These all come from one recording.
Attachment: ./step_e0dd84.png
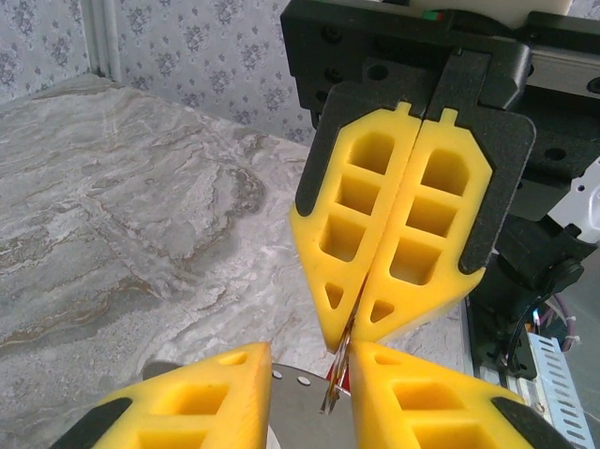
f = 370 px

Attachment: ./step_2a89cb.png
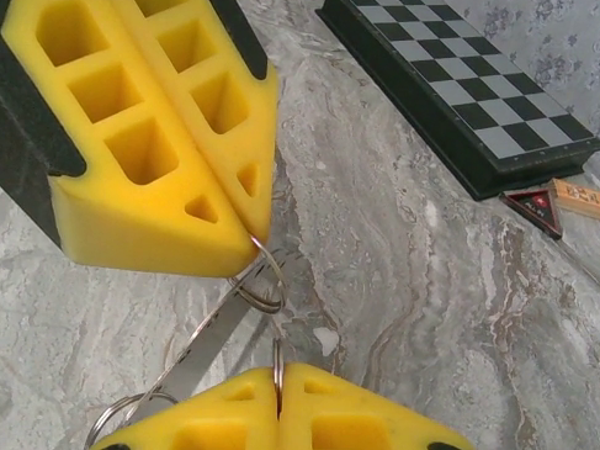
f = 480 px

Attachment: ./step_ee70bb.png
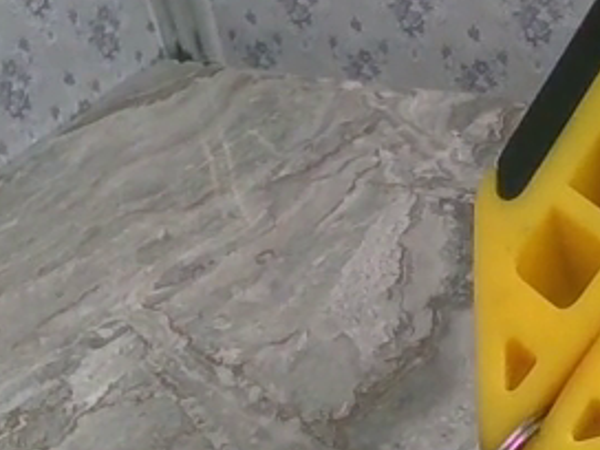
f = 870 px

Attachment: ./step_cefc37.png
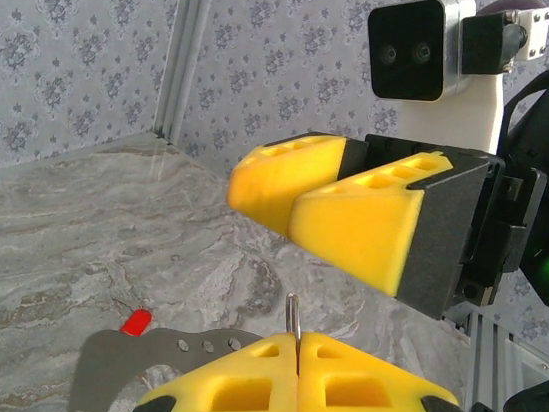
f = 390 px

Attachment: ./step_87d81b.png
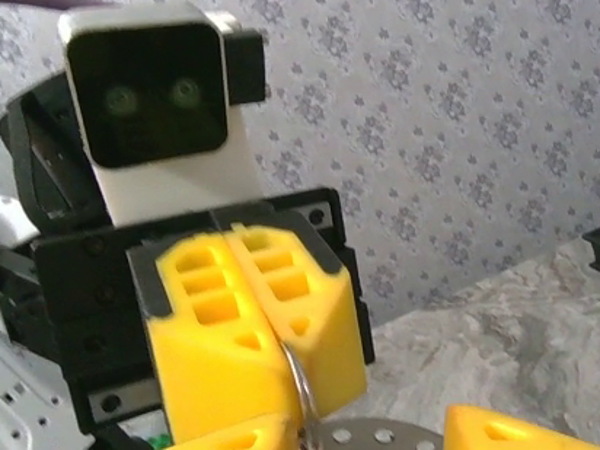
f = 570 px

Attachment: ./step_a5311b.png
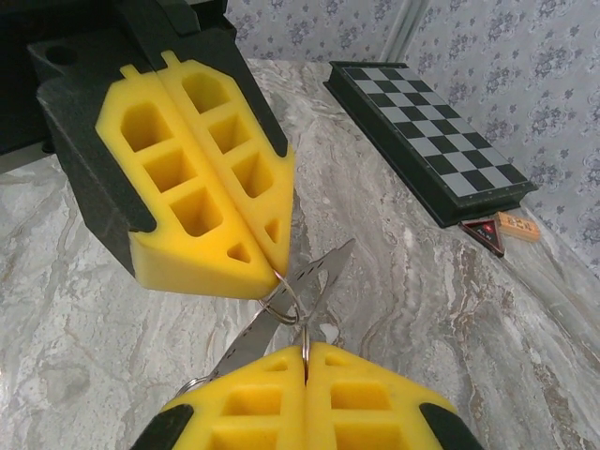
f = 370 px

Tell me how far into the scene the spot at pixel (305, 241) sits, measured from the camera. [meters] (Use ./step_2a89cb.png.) 0.404 meters
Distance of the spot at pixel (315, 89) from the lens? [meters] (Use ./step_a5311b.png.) 0.653 meters
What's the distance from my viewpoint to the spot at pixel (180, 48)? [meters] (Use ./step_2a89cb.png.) 0.093 meters
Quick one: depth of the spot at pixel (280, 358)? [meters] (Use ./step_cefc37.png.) 0.076 meters
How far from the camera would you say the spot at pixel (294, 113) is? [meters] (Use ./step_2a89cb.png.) 0.505 meters
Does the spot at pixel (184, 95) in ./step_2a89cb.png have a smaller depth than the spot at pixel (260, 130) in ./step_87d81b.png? yes
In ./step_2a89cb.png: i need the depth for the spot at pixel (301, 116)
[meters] 0.505 meters
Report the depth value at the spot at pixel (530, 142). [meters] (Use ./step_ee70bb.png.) 0.112 meters
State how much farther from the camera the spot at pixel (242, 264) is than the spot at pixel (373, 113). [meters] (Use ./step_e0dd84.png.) 0.332 meters
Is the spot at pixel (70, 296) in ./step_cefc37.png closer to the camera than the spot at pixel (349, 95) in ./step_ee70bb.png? yes
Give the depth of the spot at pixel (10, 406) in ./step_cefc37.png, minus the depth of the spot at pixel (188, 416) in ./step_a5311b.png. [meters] 0.286 meters
